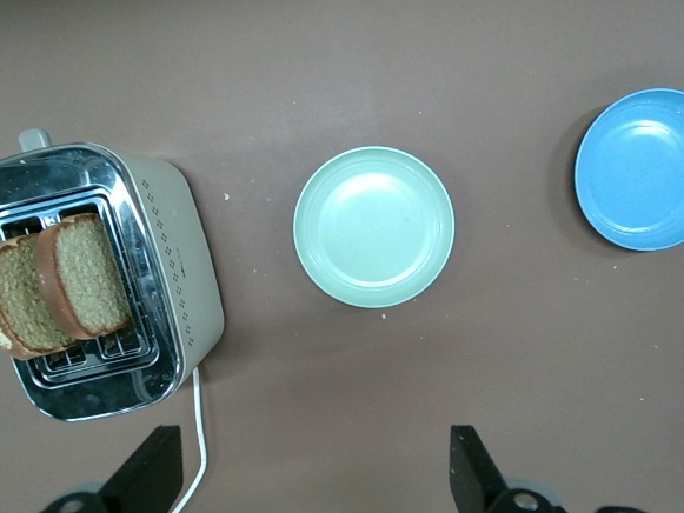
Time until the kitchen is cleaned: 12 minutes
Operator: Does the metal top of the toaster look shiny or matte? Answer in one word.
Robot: Shiny
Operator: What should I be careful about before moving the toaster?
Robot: Unplug it and let it cool down before picking it up.
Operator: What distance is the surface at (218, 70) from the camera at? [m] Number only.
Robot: 0.562
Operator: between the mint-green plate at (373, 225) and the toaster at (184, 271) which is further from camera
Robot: mint-green plate
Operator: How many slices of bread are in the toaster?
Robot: Two slices
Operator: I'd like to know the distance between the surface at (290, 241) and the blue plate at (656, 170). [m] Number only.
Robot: 0.475
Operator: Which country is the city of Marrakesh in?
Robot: Morocco
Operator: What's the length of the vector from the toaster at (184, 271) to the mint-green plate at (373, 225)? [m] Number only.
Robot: 0.237
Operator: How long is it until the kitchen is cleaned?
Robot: 12 minutes
